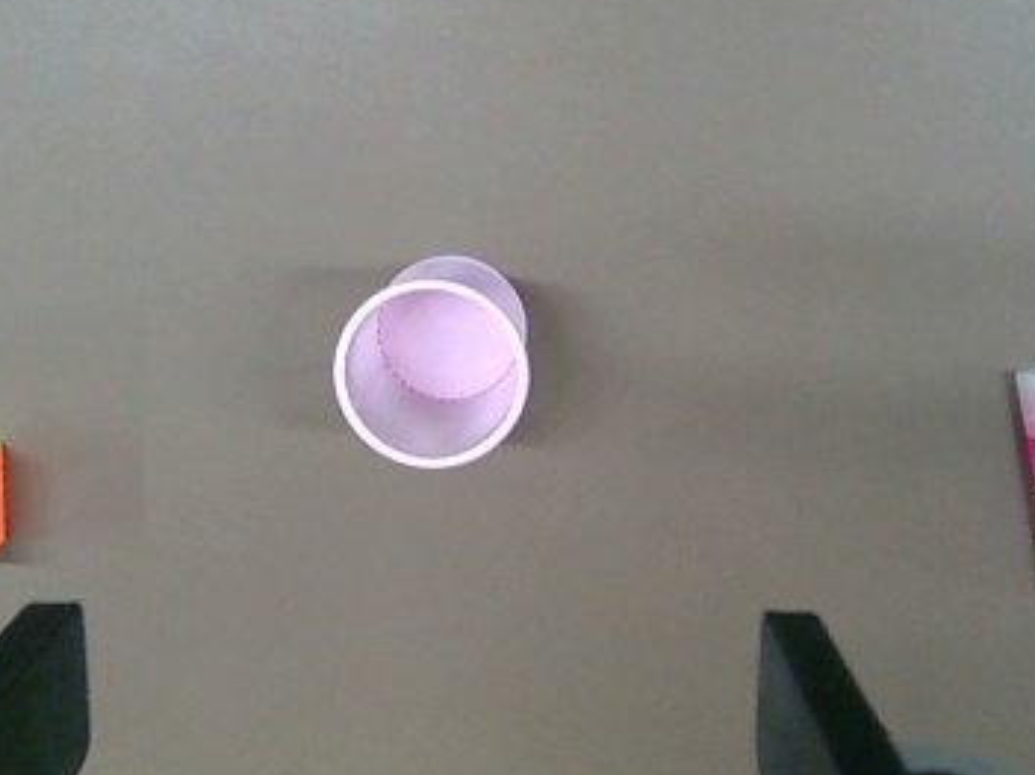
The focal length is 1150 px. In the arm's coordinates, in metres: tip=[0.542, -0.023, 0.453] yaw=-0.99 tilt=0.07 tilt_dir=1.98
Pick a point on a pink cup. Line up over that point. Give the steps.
Pink cup: at (431, 355)
Where the gripper would land: (539, 303)
Error right in the picture ≈ -0.056 m
Error up in the picture ≈ -0.025 m
Picture right, in the arm's axes = (cos(yaw), sin(yaw)) = (cos(-0.99), sin(-0.99)) = (0.549, -0.836)
Picture up, in the arm's axes = (-sin(yaw), cos(yaw)) = (0.836, 0.549)
Move = error right × picture right + error up × picture up = -0.056 × (0.549, -0.836) + (-0.025) × (0.836, 0.549) = (-0.052, 0.033) m
New position = tip + move = (0.542, -0.023) + (-0.052, 0.033) = (0.490, 0.010) m
Length of the move = √((-0.052)² + 0.033²) = 0.062 m
Lined up to begin with (within 0.02 m)? 0.062 ≥ 0.02, so no
